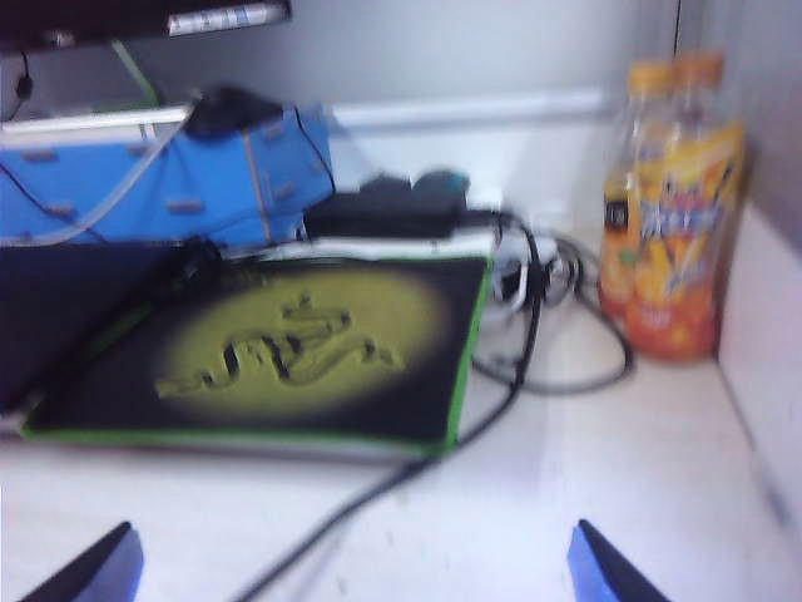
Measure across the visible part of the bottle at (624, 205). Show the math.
True span ≈ 20.6 cm
Opposite edges: (603, 308), (654, 61)
Span in pixels = √((654 - 603)² + (308 - 61)²) = 252 px
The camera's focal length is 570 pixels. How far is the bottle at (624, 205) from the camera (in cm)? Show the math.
Depth = focal length · true span / span in pixels = 570 · 20.6 / 252 = 46.6 cm
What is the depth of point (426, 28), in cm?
67.4
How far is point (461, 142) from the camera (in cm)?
70.2
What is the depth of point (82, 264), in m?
0.523
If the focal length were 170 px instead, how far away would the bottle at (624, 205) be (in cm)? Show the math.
Depth = focal length · true span / span in pixels = 170 · 20.6 / 252 = 13.9 cm
